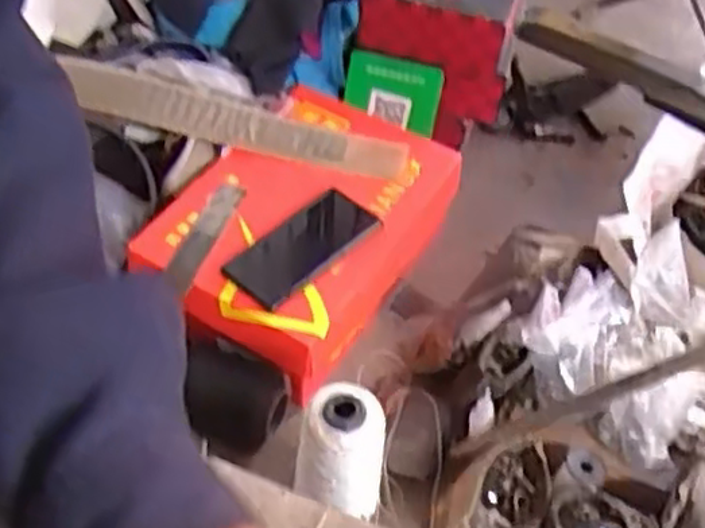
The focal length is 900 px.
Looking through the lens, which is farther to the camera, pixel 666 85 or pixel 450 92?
pixel 450 92

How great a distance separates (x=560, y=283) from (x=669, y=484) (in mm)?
197

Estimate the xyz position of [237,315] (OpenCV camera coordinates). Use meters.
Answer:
(-0.103, 0.047, 0.807)

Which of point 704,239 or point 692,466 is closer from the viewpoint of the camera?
point 692,466

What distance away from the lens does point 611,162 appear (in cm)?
110.0

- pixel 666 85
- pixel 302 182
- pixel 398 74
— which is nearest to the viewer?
pixel 666 85

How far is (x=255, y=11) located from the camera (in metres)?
0.946

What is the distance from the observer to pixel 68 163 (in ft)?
1.218

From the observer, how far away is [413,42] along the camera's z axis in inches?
37.49

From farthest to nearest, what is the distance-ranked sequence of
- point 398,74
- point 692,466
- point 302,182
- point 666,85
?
1. point 398,74
2. point 302,182
3. point 692,466
4. point 666,85

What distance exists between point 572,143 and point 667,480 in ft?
1.541

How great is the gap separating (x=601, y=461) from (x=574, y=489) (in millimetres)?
34

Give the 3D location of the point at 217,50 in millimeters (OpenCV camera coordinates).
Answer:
(-143, -226, 947)

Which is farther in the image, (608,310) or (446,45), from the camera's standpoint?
(446,45)

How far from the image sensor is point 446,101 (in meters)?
1.013

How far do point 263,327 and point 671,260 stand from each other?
369 mm

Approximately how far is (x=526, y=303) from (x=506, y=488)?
6.61 inches

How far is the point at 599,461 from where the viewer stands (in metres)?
0.779

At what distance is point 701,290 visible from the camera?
887 millimetres

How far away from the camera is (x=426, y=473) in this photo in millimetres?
829

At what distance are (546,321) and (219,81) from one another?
15.61 inches

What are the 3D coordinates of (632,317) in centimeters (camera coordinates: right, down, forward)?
(25.4, 4.8, 81.5)

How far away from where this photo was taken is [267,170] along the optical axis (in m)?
0.897
